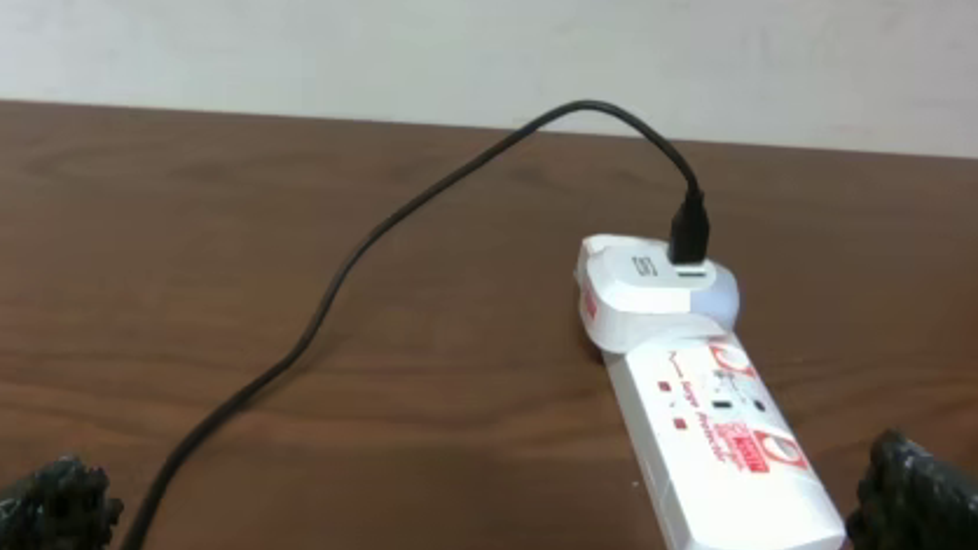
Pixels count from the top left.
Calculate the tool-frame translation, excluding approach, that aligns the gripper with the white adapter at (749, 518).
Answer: right: 10.4 cm, down: 13.3 cm
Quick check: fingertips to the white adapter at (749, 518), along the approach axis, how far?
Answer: 13.6 cm
